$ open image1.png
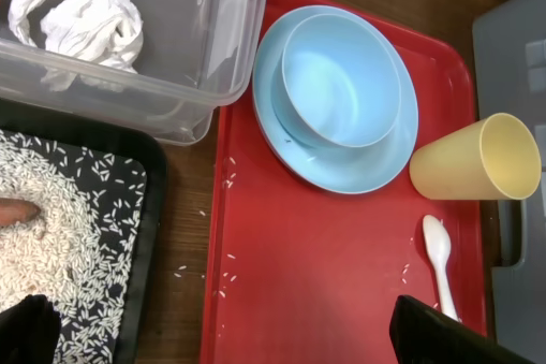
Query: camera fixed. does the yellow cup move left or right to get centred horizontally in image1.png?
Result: left
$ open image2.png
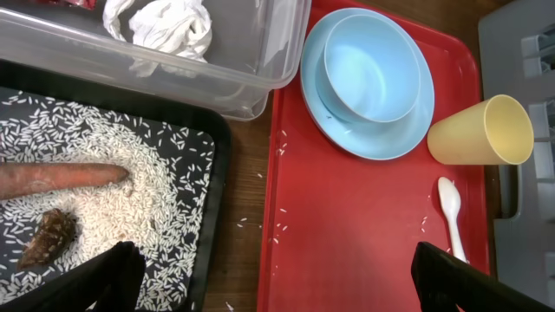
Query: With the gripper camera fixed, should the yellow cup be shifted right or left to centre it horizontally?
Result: left
